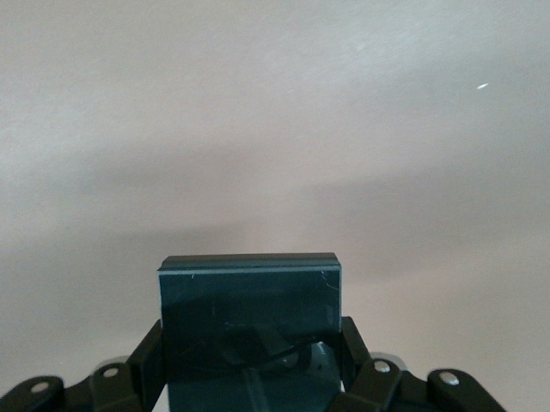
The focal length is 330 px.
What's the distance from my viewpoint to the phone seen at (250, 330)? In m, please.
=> about 0.131 metres
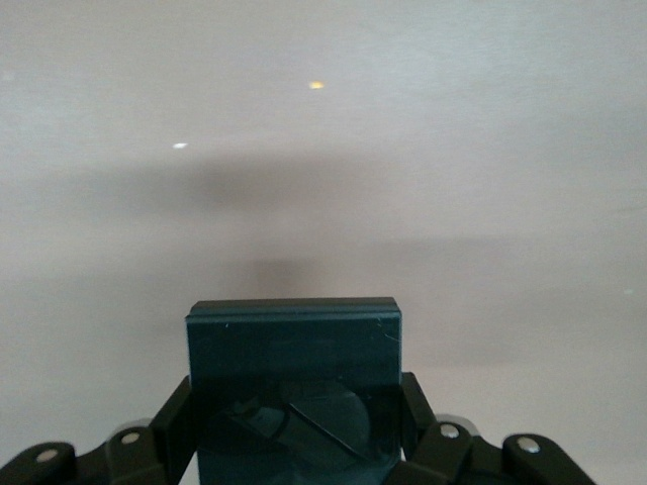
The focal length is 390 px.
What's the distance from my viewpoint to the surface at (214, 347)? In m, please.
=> about 0.129 metres
